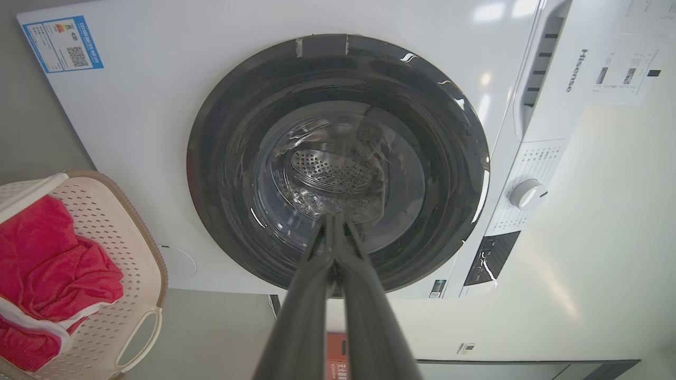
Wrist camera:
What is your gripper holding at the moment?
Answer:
Nothing
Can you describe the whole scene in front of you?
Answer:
I'm facing a white front-loading machine with a dark round door, which appears turned on its side in my view. A light-coloured basket with pink-red fabric in it is at the lower left. My gripper reaches in from the bottom, in front of the door.
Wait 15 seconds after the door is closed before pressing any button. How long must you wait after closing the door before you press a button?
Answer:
I must wait 15 seconds.
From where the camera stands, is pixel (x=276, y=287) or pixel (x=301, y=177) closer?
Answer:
pixel (x=301, y=177)
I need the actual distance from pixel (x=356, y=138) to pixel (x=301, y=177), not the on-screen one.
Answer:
13.2cm
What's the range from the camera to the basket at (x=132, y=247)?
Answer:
45.3cm
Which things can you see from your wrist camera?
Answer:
I can see a washing machine, a basket of pink-red and white fabric, a sticker with a QR code, a red object at the bottom and my own gripper.
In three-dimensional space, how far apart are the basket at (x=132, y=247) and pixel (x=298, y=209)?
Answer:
30.2cm
